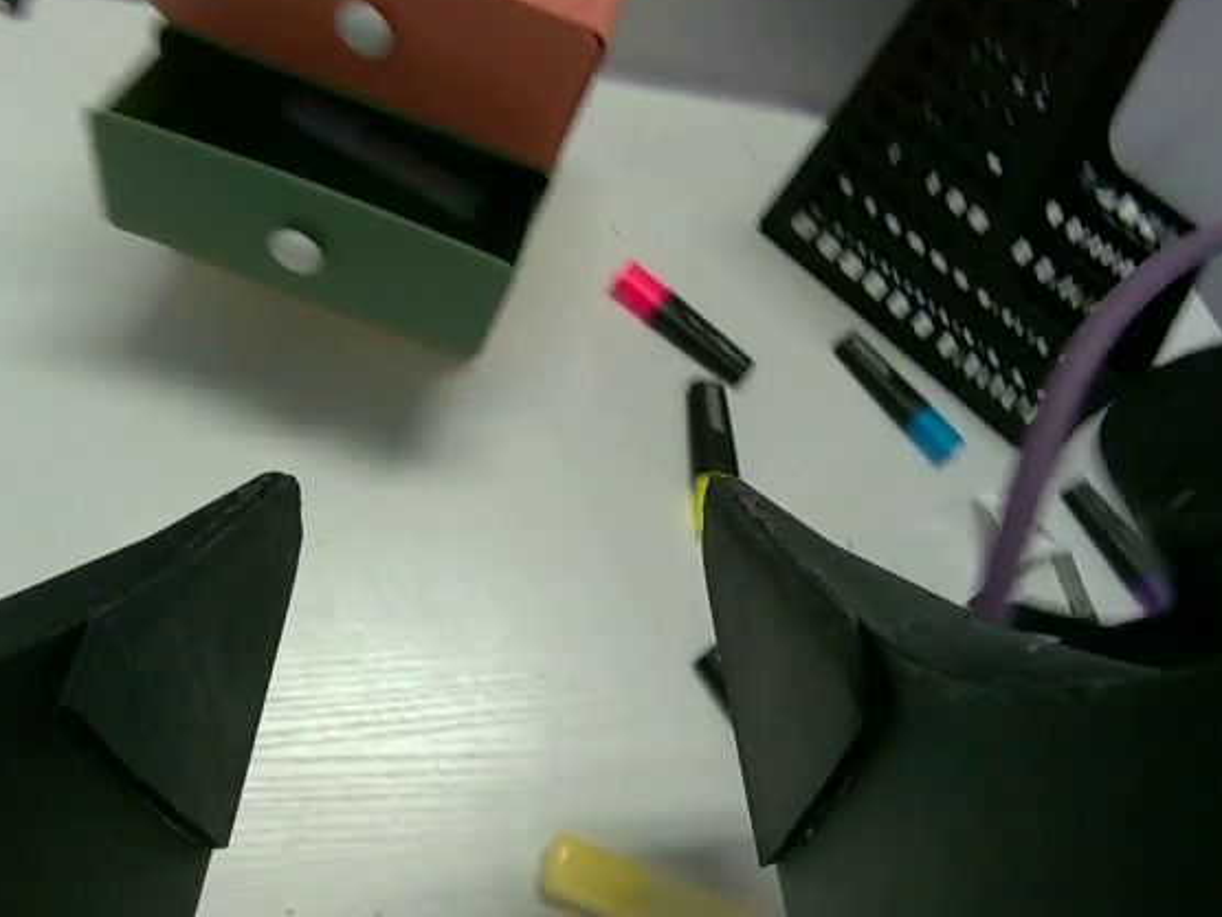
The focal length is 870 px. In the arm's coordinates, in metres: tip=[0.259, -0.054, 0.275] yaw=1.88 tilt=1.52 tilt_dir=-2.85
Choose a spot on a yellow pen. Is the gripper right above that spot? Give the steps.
Yellow pen: pixel (585, 878)
Spot straight below the gripper: (321, 799)
Offset right in the image ≈ 0.111 m
Offset up in the image ≈ -0.026 m
Image right, in the arm's axes = (cos(yaw), sin(yaw)) = (cos(1.88), sin(1.88)) = (-0.304, 0.953)
Image up, in the arm's axes = (-sin(yaw), cos(yaw)) = (-0.953, -0.304)
Move = offset right × image right + offset up × image up = 0.111 × (-0.304, 0.953) + (-0.026) × (-0.953, -0.304) = (-0.009, 0.114) m
New position = tip + move = (0.259, -0.054) + (-0.009, 0.114) = (0.250, 0.060) m
Distance to move = √((-0.009)² + 0.114²) = 0.114 m
Lined up (within 0.02 m)? 0.114 ≥ 0.02, so no
